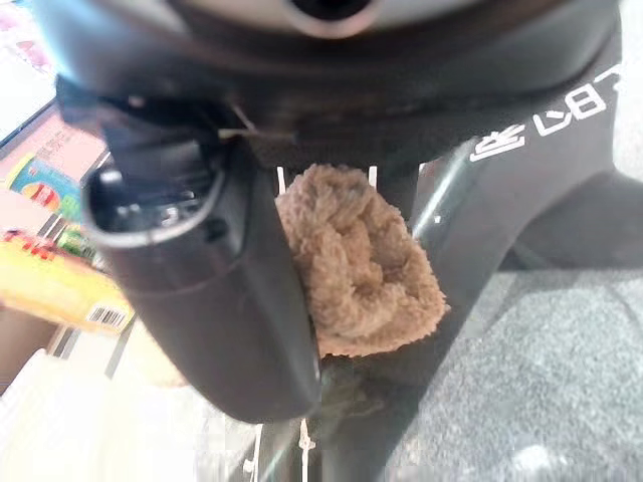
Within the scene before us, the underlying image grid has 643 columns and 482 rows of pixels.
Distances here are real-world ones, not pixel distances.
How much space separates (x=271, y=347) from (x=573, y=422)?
4.31 inches

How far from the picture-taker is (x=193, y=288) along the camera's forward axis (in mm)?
63

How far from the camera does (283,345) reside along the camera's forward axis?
0.079 metres

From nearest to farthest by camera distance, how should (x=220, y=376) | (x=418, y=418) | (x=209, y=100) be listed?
(x=209, y=100)
(x=220, y=376)
(x=418, y=418)

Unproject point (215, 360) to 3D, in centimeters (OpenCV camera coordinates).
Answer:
(-2.6, 2.8, 7.5)

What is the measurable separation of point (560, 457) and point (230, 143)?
0.473ft

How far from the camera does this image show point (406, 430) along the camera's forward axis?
0.462ft

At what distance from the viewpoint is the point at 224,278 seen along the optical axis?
0.208 feet

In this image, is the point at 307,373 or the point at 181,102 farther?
the point at 307,373

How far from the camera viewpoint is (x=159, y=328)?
0.068 meters

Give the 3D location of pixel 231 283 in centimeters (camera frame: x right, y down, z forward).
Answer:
(-1.9, 0.7, 6.5)

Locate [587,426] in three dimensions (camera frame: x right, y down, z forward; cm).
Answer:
(9.0, 6.0, 10.1)

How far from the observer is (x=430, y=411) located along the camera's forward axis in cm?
13.9

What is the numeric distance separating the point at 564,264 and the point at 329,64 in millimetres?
133

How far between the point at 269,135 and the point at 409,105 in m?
0.029

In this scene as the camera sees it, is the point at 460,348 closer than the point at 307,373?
No

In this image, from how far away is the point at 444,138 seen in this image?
0.070 m

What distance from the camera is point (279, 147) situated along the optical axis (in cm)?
7.3

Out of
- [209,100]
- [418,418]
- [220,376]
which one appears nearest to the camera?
[209,100]

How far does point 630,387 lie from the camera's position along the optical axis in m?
0.096

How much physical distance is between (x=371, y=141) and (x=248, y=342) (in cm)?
5.7

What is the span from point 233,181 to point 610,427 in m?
0.138

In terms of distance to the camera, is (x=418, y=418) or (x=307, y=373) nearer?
(x=307, y=373)
